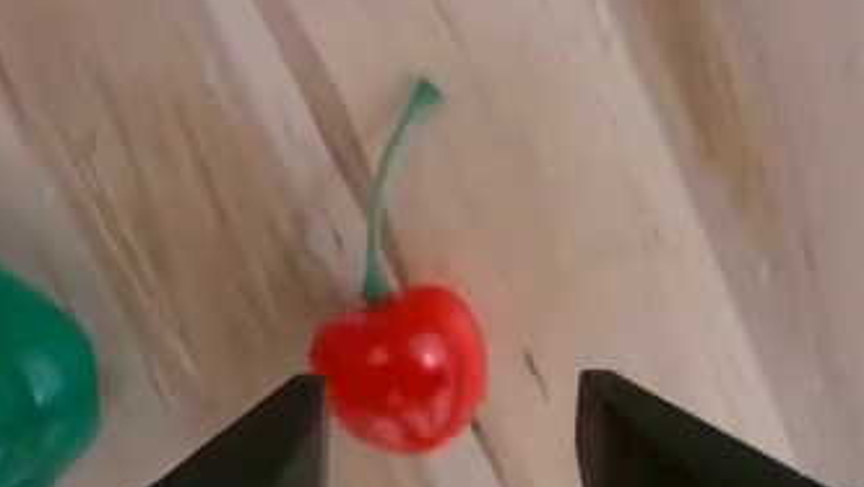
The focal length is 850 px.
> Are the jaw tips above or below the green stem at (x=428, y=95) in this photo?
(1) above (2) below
2
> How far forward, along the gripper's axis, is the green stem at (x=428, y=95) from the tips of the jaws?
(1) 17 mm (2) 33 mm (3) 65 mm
2
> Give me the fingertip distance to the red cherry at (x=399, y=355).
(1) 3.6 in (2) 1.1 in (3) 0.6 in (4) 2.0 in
3
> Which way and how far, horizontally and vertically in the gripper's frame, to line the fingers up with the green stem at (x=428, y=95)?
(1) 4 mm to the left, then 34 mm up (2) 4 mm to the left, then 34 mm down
1
